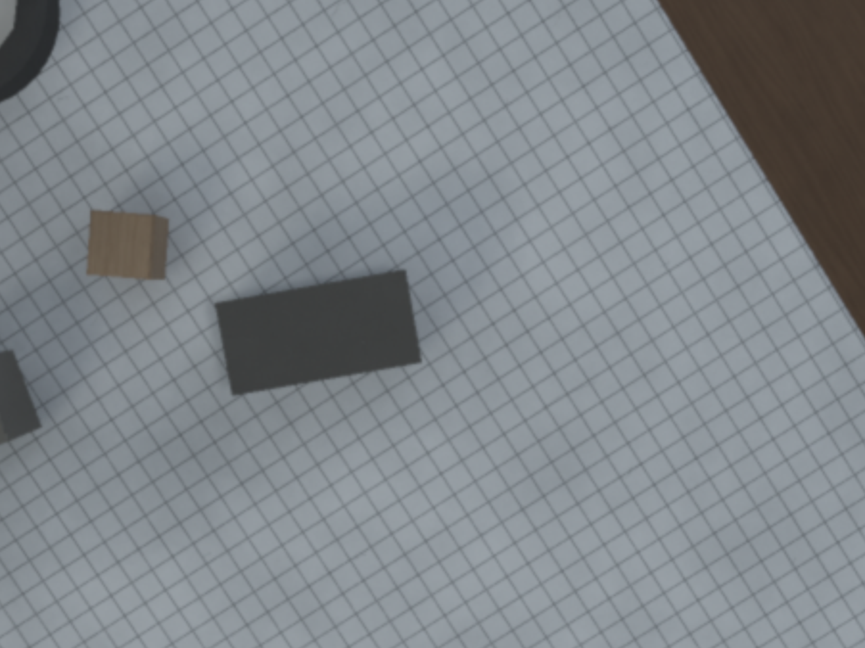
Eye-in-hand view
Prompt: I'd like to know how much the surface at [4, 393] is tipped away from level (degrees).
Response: 90 degrees.

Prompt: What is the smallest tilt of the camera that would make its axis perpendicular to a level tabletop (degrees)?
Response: 4 degrees.

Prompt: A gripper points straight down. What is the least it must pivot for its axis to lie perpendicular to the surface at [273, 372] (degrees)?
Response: 0 degrees.

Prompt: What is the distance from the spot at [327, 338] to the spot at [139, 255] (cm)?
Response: 9.0 centimeters.

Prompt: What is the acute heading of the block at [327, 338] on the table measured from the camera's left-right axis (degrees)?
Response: 10 degrees.

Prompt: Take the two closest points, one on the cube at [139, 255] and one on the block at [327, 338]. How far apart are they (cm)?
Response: 3.1 centimeters.

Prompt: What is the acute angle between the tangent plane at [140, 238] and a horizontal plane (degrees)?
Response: 2 degrees.

